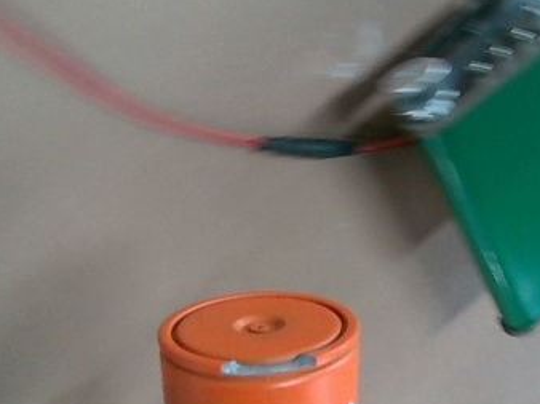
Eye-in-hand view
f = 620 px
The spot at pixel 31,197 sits 30.1 cm from the camera.
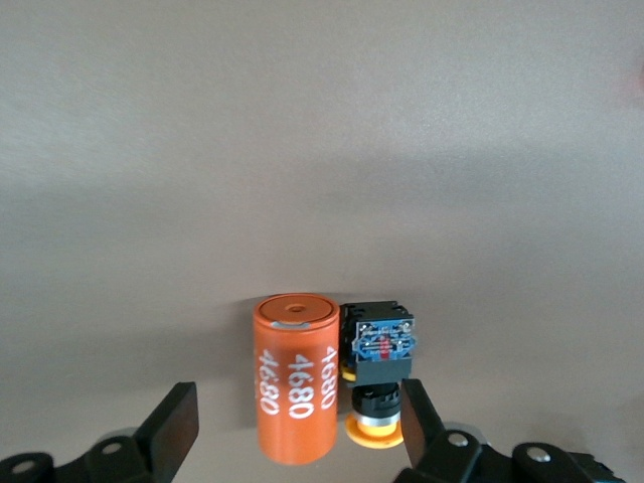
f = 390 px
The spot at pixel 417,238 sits 23.1 cm from the camera.
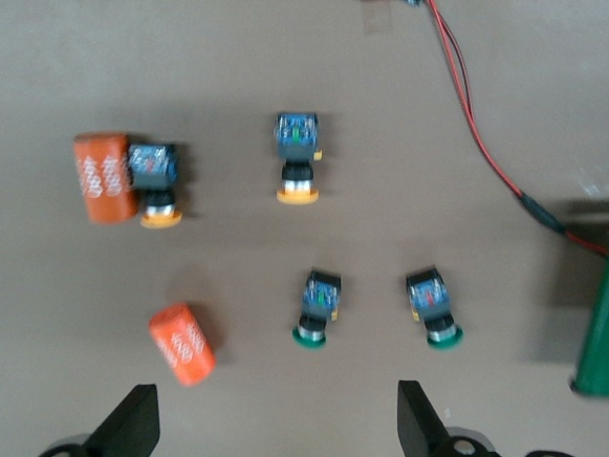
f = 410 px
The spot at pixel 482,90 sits 34.3 cm from the camera.
